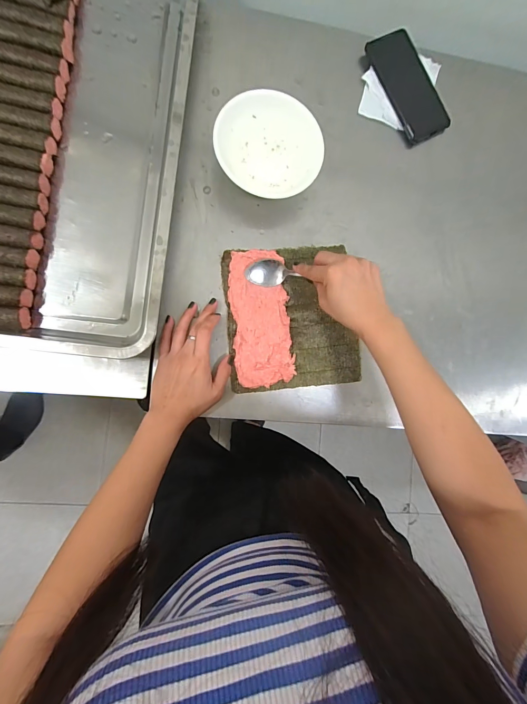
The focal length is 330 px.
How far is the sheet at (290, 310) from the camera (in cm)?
45.9
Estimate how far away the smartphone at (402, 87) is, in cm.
50.9
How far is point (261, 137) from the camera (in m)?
0.436
